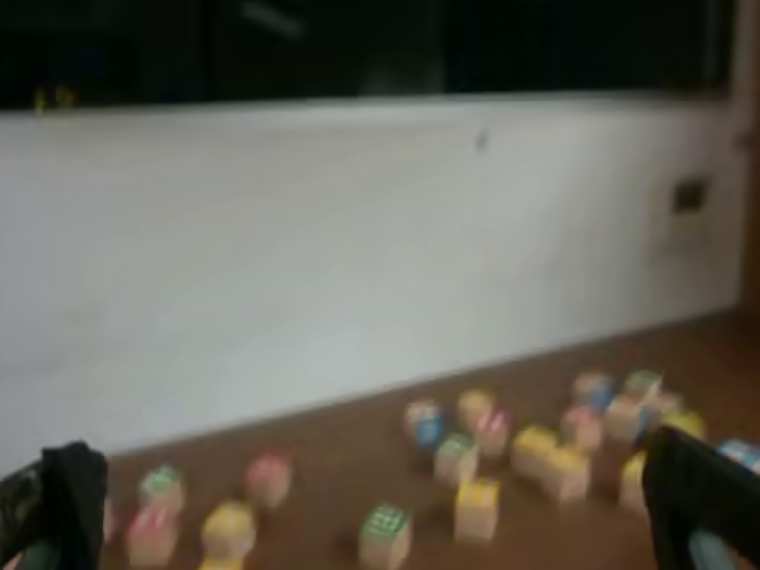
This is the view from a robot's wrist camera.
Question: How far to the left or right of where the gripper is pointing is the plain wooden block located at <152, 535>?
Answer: 17.2 cm left, approximately.

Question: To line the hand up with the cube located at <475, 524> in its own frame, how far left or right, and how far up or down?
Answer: Shift 9.8 cm right and 29.8 cm down.

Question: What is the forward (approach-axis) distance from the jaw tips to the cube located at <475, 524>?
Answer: Around 22.8 cm to go.

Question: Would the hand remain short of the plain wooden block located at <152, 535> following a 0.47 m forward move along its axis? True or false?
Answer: False

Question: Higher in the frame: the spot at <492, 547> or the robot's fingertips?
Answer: In the frame, the robot's fingertips appear higher than the spot at <492, 547>.

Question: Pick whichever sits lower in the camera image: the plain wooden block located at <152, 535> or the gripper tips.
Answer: In the camera image, the plain wooden block located at <152, 535> appears lower than the gripper tips.

